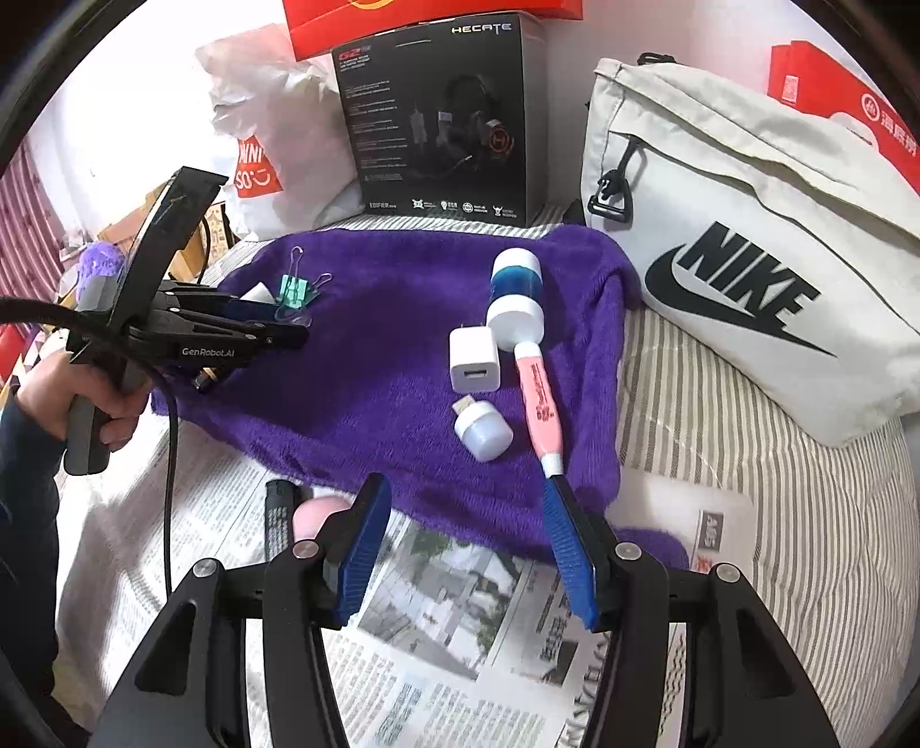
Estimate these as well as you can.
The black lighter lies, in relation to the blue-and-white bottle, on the left side of it in the image.
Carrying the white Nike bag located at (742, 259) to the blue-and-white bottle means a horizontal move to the left in the frame.
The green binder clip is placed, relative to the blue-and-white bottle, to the left in this shot.
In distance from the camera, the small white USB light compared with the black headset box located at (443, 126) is closer.
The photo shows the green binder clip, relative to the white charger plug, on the left.
